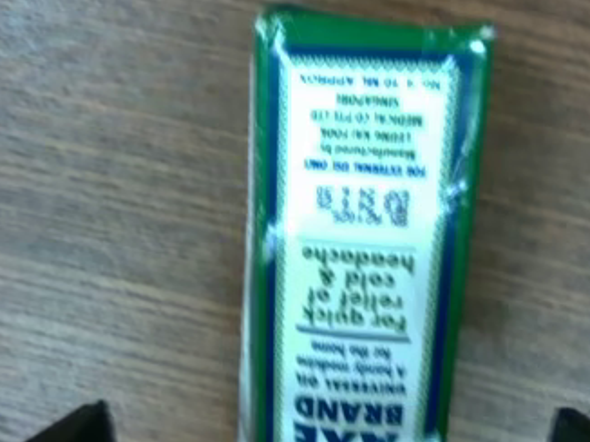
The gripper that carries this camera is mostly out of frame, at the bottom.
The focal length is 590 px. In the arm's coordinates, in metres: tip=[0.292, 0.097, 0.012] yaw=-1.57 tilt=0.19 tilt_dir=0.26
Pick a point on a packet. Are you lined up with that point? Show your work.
Packet: at (368, 87)
Where the gripper would land: (328, 434)
Offset right in the picture ≈ 0.005 m
Offset up in the picture ≈ 0.055 m
Picture right, in the arm's axes = (cos(yaw), sin(yaw)) = (cos(-1.57), sin(-1.57)) = (0.001, -1.000)
Picture up, in the arm's axes = (-sin(yaw), cos(yaw)) = (1.000, 0.001)
Move = offset right × picture right + offset up × picture up = 0.005 × (0.001, -1.000) + 0.055 × (1.000, 0.001) = (0.055, -0.005) m
Goal = tip + move = (0.292, 0.097) + (0.055, -0.005) = (0.347, 0.092) m
Distance to move = √(0.055² + (-0.005)²) = 0.055 m
Lined up (within 0.02 m)? 0.055 ≥ 0.02, so no
